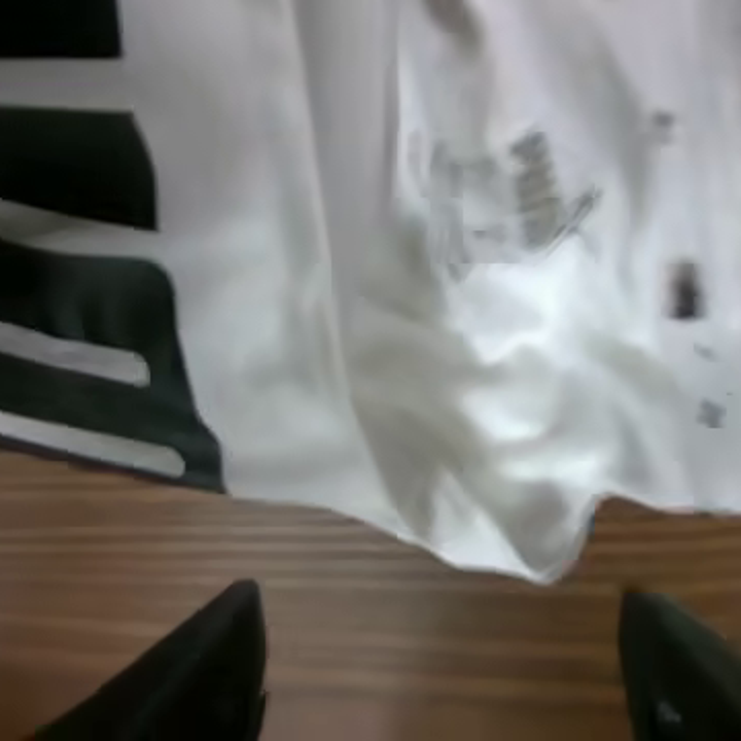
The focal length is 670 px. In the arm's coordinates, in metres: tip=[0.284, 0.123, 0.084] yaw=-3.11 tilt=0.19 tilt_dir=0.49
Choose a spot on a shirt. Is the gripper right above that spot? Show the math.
Shirt: at (425, 309)
Where the gripper would land: (515, 354)
Error right in the picture ≈ -0.023 m
Error up in the picture ≈ 0.011 m
Picture right, in the arm's axes = (cos(yaw), sin(yaw)) = (cos(-3.11), sin(-3.11)) = (-1.000, -0.032)
Picture up, in the arm's axes = (-sin(yaw), cos(yaw)) = (0.032, -1.000)
Move = error right * picture right + error up * picture up = -0.023 * (-1.000, -0.032) + 0.011 * (0.032, -1.000) = (0.023, -0.010) m
Goal = tip + move = (0.284, 0.123) + (0.023, -0.010) = (0.307, 0.113) m
Length of the move = sqrt(0.023^2 + (-0.010)^2) = 0.025 m
Lined up (within 0.02 m)? 0.025 >= 0.02, so no
